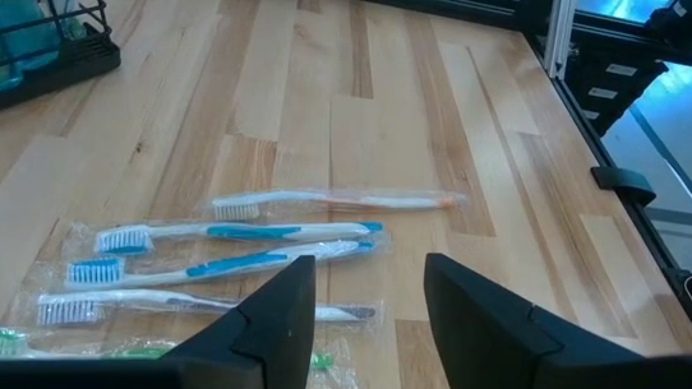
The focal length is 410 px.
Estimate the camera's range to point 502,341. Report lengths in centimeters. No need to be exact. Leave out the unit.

7

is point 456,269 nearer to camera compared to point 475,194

yes

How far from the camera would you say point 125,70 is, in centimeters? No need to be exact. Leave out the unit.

36

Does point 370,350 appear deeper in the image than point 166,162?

no

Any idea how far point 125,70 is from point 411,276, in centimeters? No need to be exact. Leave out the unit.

30

